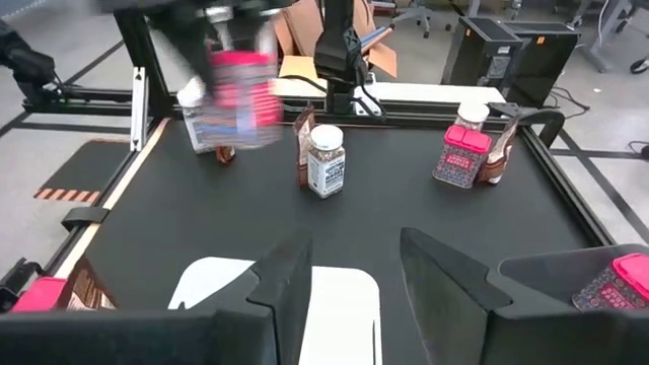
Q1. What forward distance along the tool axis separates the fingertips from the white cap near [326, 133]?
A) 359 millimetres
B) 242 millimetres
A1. A) 359 millimetres

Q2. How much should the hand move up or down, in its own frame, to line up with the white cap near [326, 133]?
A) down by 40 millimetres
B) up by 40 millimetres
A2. A) down by 40 millimetres

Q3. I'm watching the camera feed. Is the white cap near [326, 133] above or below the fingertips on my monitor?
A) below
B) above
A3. B) above

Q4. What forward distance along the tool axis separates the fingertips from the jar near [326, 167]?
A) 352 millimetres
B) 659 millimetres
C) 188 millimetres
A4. A) 352 millimetres

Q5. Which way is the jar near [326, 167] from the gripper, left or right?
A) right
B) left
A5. B) left

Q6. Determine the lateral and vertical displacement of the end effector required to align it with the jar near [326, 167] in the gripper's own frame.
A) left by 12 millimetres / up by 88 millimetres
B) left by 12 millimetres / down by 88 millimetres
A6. B) left by 12 millimetres / down by 88 millimetres

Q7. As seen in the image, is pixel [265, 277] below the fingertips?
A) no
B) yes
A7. B) yes

